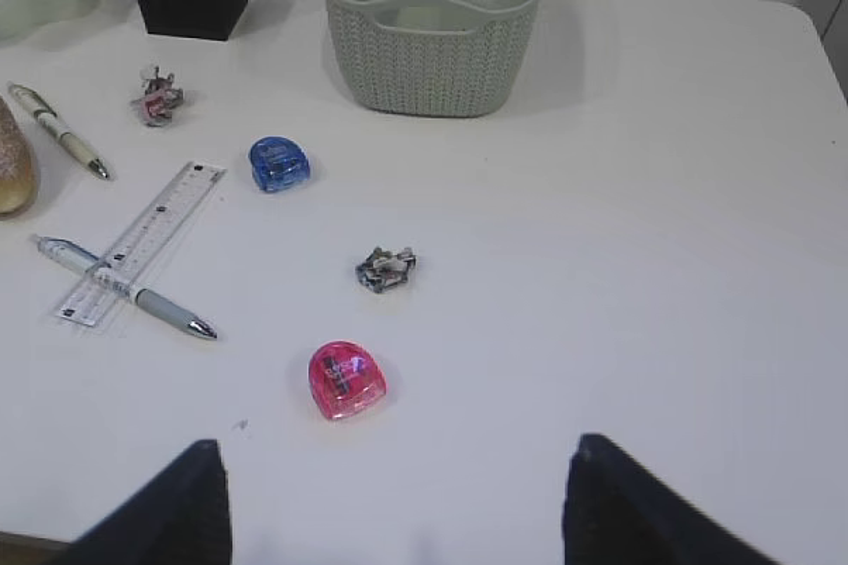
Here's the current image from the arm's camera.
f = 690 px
Q: fingertips to the sage-green basket at pixel (414,57), forward component along the gripper's axis only?
A: About 16.2 inches along the axis.
Q: Tell me the horizontal and vertical moves to align the end effector with the sage-green basket at pixel (414,57).
A: Approximately 0.9 inches to the right and 1.4 inches up.
